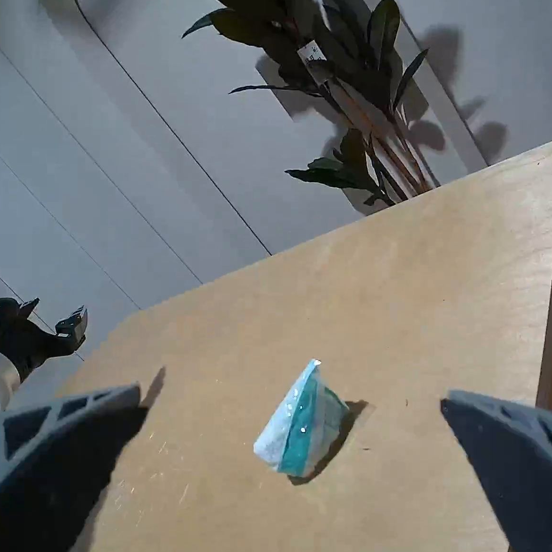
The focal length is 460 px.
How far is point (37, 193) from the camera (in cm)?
221.2
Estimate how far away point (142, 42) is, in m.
2.093
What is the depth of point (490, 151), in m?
1.695
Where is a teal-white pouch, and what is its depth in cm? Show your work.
Position in the image: (300, 433)
Edges: (273, 470), (330, 389)
Apparent size = sqrt((330 - 273)**2 + (470 - 389)**2) = 99 px
Real size ~ 7.2 cm
Depth = focal length * real size / apparent size = 460 * 7.2 / 99 = 33.5 cm
